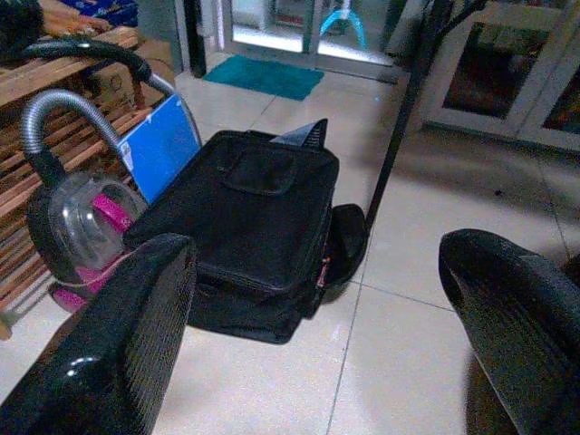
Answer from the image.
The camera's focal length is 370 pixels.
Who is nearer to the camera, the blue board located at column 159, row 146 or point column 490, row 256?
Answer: point column 490, row 256
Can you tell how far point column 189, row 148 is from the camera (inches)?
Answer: 42.6 in
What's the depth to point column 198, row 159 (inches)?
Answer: 36.2 in
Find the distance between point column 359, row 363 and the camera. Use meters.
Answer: 0.782 m
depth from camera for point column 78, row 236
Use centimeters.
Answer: 68.7 cm
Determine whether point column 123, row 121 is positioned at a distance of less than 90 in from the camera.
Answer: yes
